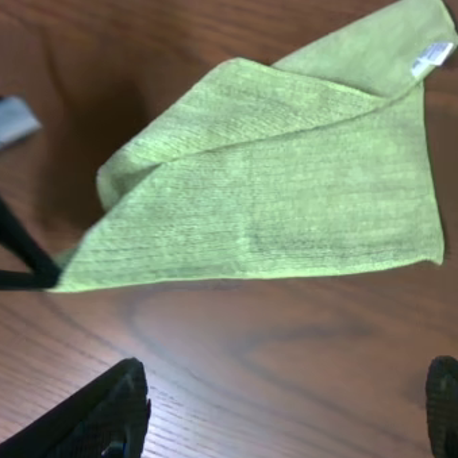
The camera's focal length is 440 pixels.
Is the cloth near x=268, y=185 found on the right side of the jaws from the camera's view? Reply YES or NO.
NO

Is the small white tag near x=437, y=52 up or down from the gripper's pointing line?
up

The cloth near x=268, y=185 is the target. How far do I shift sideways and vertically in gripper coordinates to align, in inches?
0.5 in left / 1.7 in down

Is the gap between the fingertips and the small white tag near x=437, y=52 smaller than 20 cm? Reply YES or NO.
NO

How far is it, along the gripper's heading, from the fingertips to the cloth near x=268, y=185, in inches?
10.5 in

